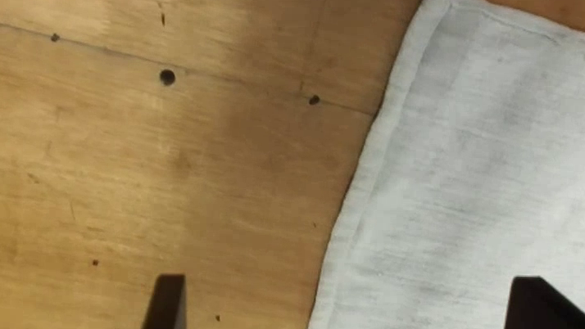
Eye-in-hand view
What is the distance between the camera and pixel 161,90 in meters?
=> 0.367 m
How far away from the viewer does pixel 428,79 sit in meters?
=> 0.374 m
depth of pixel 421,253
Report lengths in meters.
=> 0.408 m
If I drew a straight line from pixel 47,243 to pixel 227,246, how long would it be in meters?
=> 0.121 m
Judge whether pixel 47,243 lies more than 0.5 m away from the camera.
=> no
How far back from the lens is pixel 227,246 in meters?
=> 0.397 m
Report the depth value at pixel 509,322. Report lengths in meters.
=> 0.161 m
